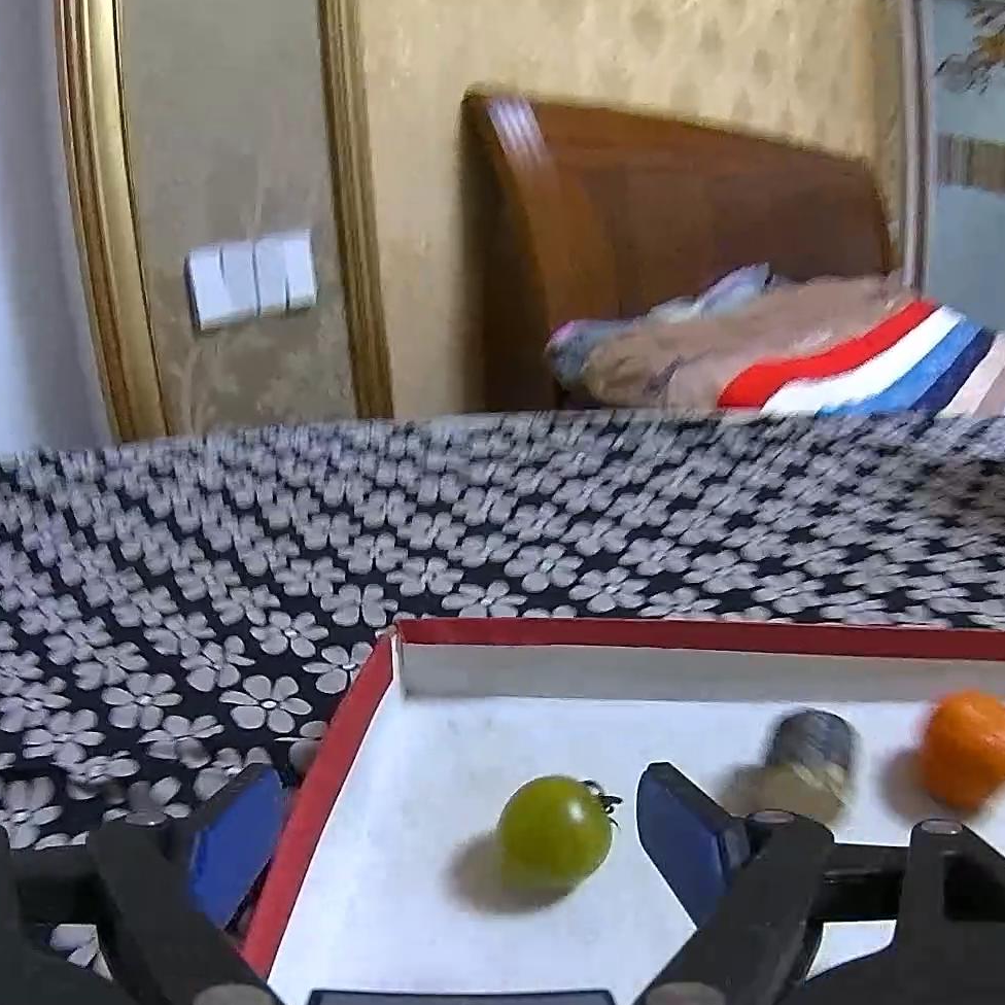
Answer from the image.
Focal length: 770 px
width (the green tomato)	3.4 centimeters
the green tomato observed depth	21.3 centimeters
